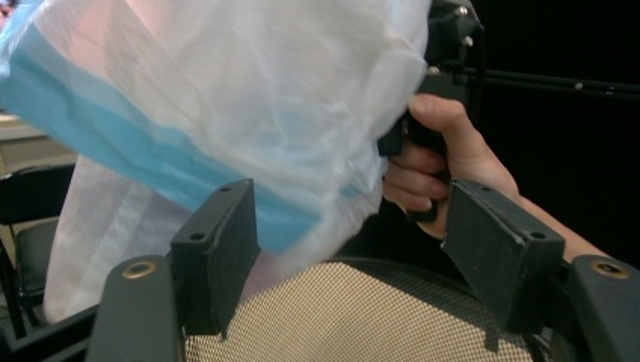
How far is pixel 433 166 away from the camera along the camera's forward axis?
0.788ft

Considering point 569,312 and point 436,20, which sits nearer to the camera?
point 569,312

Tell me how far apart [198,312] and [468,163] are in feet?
0.663

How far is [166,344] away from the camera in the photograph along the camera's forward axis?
4.8 cm

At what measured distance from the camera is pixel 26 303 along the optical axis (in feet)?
2.844

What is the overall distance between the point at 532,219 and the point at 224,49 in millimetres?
125

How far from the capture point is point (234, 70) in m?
0.133

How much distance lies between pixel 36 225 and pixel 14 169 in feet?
0.819

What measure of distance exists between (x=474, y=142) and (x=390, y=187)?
0.071 m

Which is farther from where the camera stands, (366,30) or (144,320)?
(366,30)

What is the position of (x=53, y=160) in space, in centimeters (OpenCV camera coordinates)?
(-105.1, -8.2, 128.1)

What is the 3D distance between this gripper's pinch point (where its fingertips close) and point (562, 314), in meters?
0.065

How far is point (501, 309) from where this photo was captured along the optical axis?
75 mm

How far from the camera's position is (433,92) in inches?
9.06

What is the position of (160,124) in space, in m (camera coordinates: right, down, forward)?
(-0.054, -0.019, 0.111)

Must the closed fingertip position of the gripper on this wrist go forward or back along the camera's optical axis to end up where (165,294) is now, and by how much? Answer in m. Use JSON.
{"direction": "back", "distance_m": 0.056}

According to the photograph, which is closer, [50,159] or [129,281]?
[129,281]

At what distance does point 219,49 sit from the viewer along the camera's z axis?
0.443 feet

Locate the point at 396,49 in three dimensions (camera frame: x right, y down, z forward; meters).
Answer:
(0.034, -0.060, 0.147)

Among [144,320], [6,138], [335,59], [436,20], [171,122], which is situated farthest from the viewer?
[6,138]

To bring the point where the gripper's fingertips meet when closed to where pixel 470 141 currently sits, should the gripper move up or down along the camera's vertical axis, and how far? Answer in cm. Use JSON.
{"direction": "up", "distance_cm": 3.4}

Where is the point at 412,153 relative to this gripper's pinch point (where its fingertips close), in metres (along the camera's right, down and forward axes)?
(0.057, -0.028, 0.124)

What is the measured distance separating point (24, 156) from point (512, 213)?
5.260 feet

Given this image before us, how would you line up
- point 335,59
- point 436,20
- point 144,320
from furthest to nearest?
point 436,20, point 335,59, point 144,320

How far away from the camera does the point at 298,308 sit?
0.581m

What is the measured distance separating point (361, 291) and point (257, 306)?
0.196 metres

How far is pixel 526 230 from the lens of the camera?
7.1 cm
